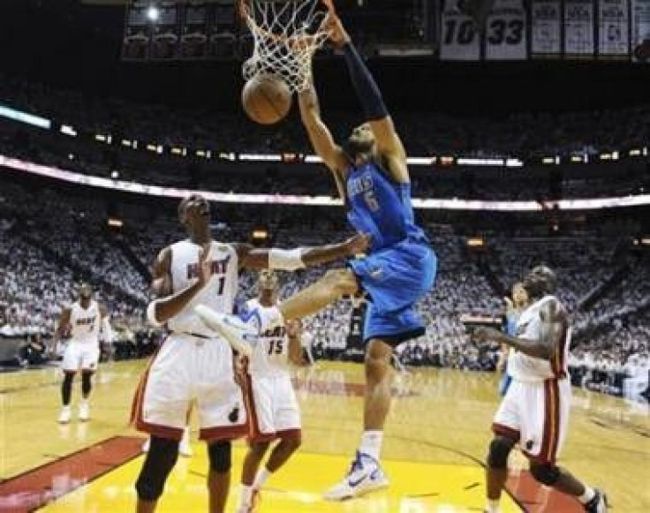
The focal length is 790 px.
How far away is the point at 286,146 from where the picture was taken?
3438cm

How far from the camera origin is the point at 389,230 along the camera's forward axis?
4.31 meters

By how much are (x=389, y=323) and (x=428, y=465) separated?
4.18 m

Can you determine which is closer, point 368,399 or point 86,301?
point 368,399

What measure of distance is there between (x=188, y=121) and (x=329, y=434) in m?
26.9

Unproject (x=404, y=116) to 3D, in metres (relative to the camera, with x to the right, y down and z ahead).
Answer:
(3.47, -6.06, 34.38)

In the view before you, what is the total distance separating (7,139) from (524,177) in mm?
20906

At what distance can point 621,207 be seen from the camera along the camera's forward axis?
106 feet

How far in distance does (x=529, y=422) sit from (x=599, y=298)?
80.6ft

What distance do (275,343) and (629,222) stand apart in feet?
94.3

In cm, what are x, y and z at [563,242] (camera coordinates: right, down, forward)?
(967, -57, 3203)

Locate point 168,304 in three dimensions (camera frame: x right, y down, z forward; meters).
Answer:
(-0.81, 0.25, 4.08)

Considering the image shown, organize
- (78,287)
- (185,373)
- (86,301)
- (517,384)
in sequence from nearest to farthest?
(185,373)
(517,384)
(86,301)
(78,287)

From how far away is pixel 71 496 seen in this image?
5.79 metres

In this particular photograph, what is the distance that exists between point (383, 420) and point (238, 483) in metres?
2.68

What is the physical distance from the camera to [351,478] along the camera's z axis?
414cm

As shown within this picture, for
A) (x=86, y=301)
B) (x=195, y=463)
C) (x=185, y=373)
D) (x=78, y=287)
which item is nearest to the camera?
(x=185, y=373)

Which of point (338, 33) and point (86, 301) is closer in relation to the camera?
point (338, 33)

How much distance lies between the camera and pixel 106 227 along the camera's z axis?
32.8m

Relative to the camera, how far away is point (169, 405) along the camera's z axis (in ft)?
13.8

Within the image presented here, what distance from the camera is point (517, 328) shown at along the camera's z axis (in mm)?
5762

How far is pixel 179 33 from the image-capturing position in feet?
40.8
